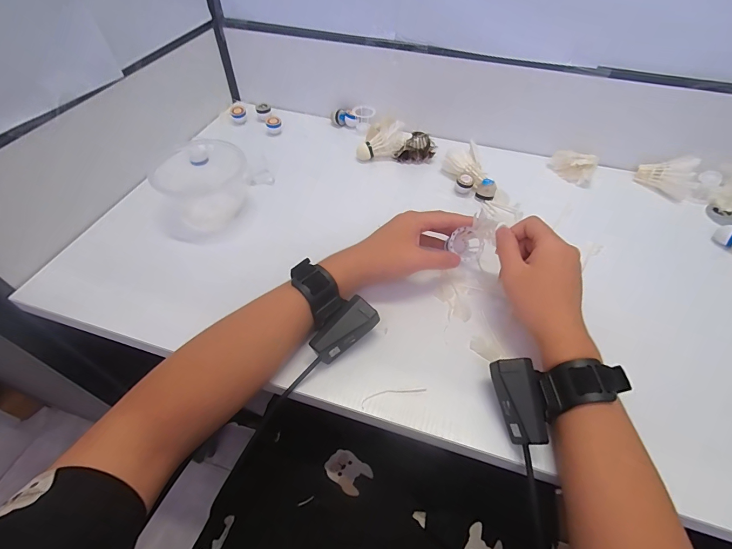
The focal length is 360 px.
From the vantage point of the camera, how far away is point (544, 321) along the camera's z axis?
0.327m

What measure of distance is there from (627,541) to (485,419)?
120 mm

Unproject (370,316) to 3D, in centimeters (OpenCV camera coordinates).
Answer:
(0.4, 4.1, 35.4)

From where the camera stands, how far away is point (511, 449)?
31.3cm

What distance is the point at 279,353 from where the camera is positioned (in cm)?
33.5

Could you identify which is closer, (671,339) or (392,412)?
(392,412)

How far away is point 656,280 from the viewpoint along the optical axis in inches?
20.96

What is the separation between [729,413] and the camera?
495 millimetres

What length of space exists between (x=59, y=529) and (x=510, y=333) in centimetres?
38.8

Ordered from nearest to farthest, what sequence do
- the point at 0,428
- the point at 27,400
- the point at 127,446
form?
the point at 127,446
the point at 27,400
the point at 0,428

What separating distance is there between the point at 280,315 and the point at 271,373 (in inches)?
2.16

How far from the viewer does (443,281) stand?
0.430 meters

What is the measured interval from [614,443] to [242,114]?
68.8 cm

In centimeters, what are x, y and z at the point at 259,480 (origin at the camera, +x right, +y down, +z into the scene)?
(-13.4, 25.8, 44.9)

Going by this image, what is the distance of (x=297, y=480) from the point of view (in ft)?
1.428

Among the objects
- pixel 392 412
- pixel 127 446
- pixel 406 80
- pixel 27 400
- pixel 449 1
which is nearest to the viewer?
pixel 127 446

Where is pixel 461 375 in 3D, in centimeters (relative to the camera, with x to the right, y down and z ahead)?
(9.6, 10.1, 35.8)

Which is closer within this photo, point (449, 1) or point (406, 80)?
point (449, 1)

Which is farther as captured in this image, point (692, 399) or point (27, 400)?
point (27, 400)

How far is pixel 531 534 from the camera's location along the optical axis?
385mm

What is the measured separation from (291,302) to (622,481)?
0.969 feet

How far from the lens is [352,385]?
35.0cm

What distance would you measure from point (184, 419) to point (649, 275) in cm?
63.3
